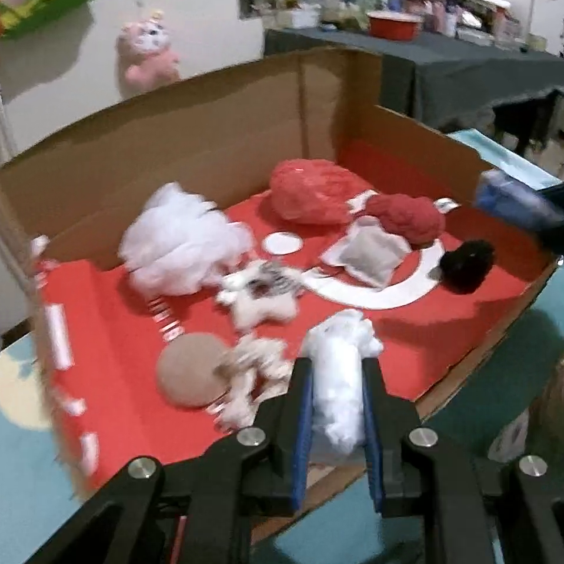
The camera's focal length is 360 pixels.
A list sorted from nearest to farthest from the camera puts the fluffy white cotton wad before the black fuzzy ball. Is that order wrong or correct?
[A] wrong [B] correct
B
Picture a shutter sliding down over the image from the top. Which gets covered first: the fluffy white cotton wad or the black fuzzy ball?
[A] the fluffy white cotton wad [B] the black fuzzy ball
B
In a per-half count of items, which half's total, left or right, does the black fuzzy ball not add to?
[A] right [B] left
B
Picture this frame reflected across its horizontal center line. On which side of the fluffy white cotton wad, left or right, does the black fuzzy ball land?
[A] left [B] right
B
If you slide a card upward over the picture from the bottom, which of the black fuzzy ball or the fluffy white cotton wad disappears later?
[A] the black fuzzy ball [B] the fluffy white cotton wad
A
